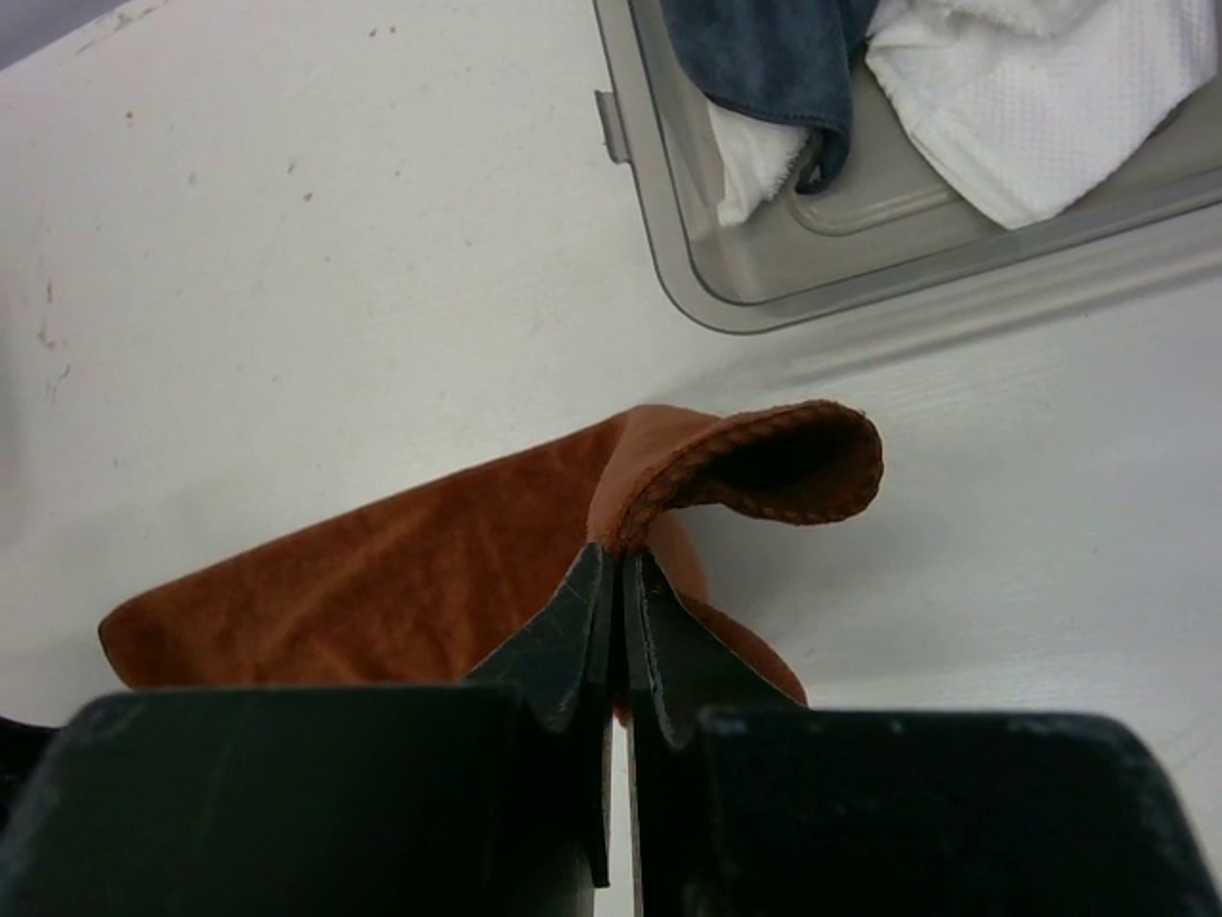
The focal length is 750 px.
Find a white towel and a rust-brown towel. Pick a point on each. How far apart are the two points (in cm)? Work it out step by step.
White towel: at (757, 151), depth ~ 38.3 cm
Rust-brown towel: at (405, 587), depth ~ 45.8 cm
Difference across the image ~ 30.9 cm
Depth difference = 45.8 - 38.3 = 7.5 cm
Distance = sqrt(difference across the image**2 + depth difference**2) = sqrt(30.9**2 + 7.5**2) = 31.8 cm
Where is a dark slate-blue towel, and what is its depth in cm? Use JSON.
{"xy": [770, 58], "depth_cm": 36.4}
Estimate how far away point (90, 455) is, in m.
0.561
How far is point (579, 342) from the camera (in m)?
0.435
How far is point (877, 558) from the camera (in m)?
0.379
